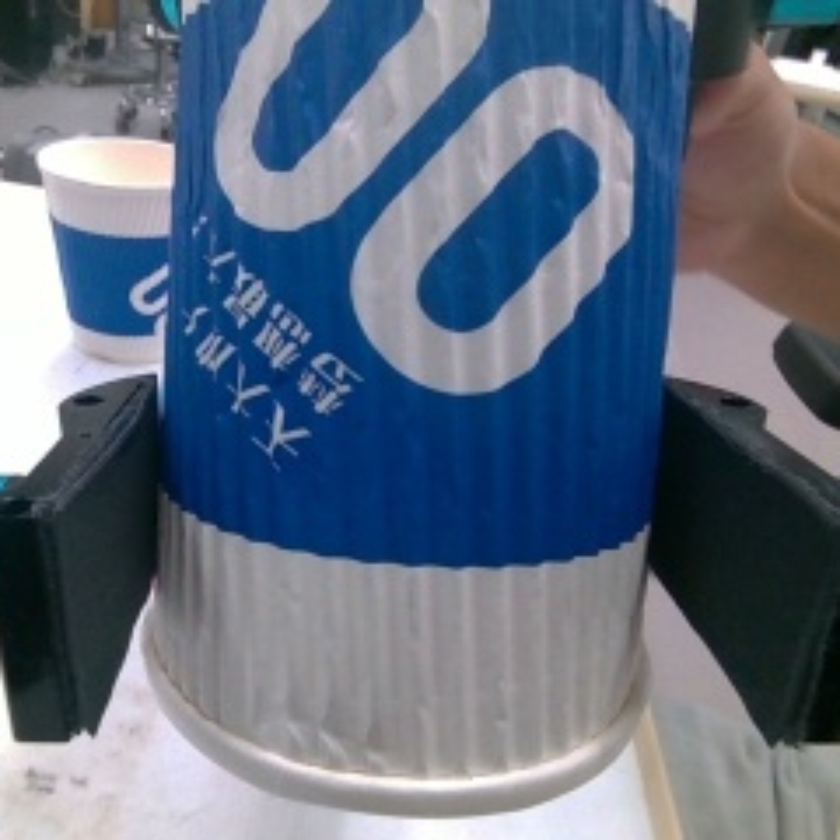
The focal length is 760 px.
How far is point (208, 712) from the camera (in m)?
0.086
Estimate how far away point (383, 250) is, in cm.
7.2
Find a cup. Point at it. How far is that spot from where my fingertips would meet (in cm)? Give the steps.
Where the fingertips would meet: at (397, 469), depth ≈ 11.4 cm
Cup: at (124, 313), depth ≈ 35.7 cm
Forward = object depth − fingertip depth = 35.7 − 11.4 = 24.3 cm
Right of the fingertips ≈ -10.8 cm
Down from the fingertips ≈ -5.7 cm
Straight-line distance = √(forward² + right² + down²) = √(24.3² + (-10.8)² + (-5.7)²) = 27.2 cm
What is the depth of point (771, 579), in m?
0.073
